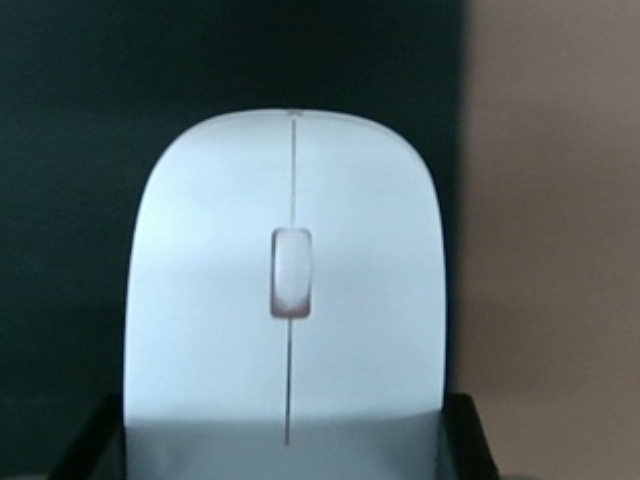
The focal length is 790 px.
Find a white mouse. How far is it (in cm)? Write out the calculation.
Pixel: (284, 298)
Endpoints: (126, 361), (442, 361)
Size in the image = 442 - 126 = 316 px
Physical size ≈ 5.8 cm
Depth = focal length · physical size / size in the image = 790 · 5.8 / 316 = 14.5 cm
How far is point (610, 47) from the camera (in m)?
0.193
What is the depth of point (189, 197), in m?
0.142
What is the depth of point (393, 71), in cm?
19.1
